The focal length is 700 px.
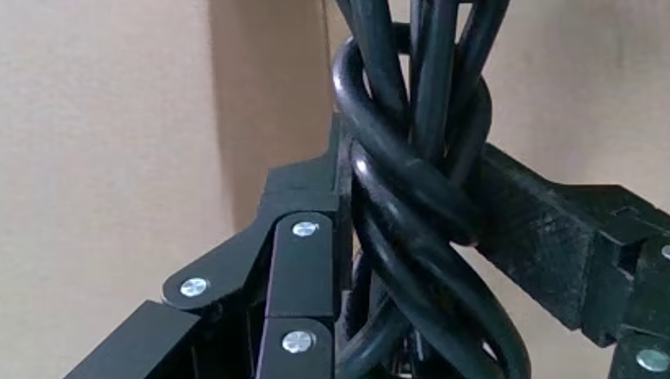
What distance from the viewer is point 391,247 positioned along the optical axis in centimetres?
13.3

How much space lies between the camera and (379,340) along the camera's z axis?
138mm

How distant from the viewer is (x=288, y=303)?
0.103m

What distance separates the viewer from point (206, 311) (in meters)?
0.108

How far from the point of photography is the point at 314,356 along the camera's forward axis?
0.305ft
